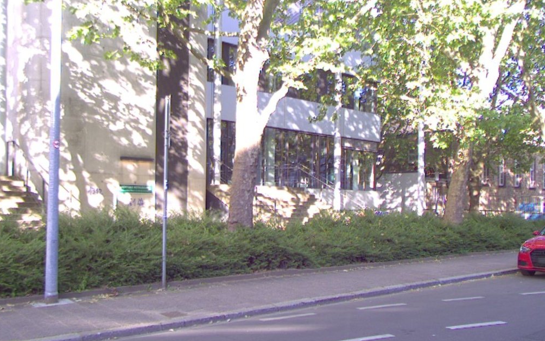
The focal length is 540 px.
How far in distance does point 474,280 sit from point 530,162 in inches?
1584

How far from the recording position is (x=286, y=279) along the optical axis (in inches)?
416

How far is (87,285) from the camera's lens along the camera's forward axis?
839 centimetres

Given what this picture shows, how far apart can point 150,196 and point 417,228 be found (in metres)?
8.72

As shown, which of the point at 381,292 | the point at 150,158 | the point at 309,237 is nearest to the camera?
the point at 381,292

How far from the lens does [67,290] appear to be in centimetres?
811

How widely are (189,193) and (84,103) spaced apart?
4.81m

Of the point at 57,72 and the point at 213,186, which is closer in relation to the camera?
the point at 57,72

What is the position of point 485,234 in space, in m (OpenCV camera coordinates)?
(6.68, 1.96, 17.40)

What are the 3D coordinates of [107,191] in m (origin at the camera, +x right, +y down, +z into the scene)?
(-5.35, 0.65, 17.09)

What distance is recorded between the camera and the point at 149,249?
947cm

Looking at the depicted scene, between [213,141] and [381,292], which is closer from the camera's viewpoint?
[381,292]

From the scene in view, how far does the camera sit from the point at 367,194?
34.3 meters

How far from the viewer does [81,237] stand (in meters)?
9.62

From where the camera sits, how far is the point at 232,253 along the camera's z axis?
10.5 metres

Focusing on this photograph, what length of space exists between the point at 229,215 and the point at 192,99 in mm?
9046

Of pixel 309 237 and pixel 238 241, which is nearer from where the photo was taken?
pixel 238 241

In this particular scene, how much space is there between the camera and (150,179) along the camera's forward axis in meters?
18.2

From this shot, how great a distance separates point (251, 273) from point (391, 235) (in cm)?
535

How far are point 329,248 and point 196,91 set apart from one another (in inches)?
368

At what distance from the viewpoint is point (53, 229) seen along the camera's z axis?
8.68 m

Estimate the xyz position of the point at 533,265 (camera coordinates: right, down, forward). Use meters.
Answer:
(6.07, 2.16, 12.91)

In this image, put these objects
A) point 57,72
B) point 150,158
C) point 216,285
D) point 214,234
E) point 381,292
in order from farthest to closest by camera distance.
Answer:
point 150,158
point 214,234
point 381,292
point 216,285
point 57,72
